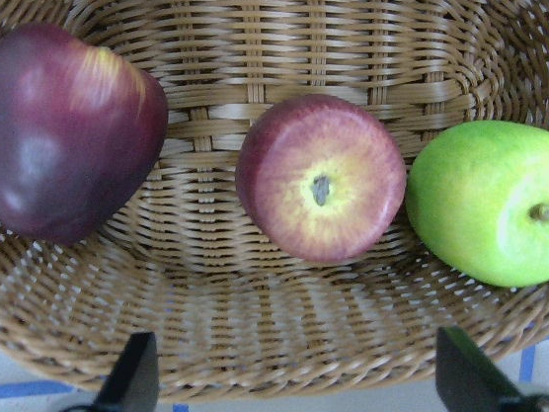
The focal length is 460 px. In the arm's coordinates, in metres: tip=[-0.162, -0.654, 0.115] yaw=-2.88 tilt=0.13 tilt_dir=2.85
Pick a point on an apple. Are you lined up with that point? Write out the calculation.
Apple: pixel (322, 174)
Spot straight below the gripper: (260, 248)
Gap right in the image ≈ 0.019 m
Gap up in the image ≈ 0.053 m
Image right, in the arm's axes = (cos(yaw), sin(yaw)) = (cos(-2.88), sin(-2.88)) = (-0.966, -0.259)
Image up, in the arm's axes = (-sin(yaw), cos(yaw)) = (0.259, -0.966)
Move = gap right × image right + gap up × image up = 0.019 × (-0.966, -0.259) + 0.053 × (0.259, -0.966) = (-0.005, -0.056) m
New position = tip + move = (-0.162, -0.654) + (-0.005, -0.056) = (-0.167, -0.710) m
Distance to move = √((-0.005)² + (-0.056)²) = 0.056 m
Lined up (within 0.02 m)? 0.056 ≥ 0.02, so no
